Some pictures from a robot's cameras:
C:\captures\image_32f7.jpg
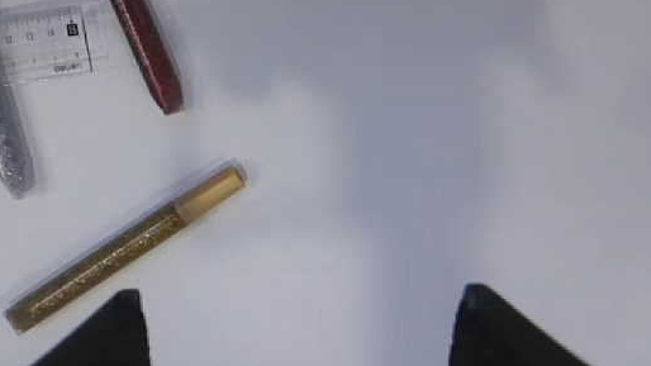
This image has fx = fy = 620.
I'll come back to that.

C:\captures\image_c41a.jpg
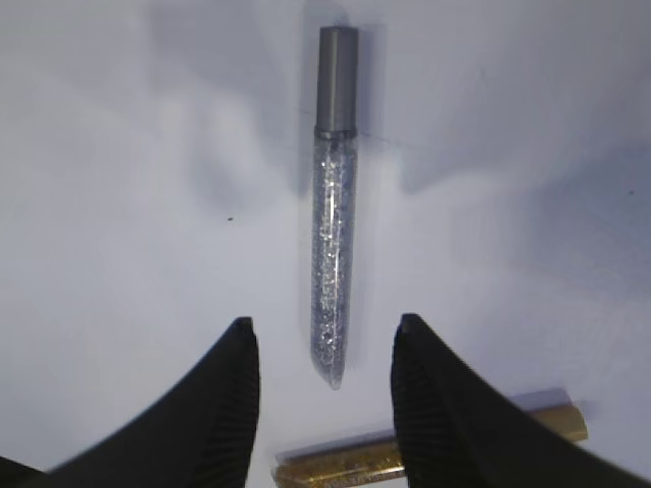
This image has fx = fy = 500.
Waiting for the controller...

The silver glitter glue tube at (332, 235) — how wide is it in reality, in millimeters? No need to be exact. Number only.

14

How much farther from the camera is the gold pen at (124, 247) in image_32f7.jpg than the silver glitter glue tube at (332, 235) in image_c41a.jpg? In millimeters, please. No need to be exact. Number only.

118

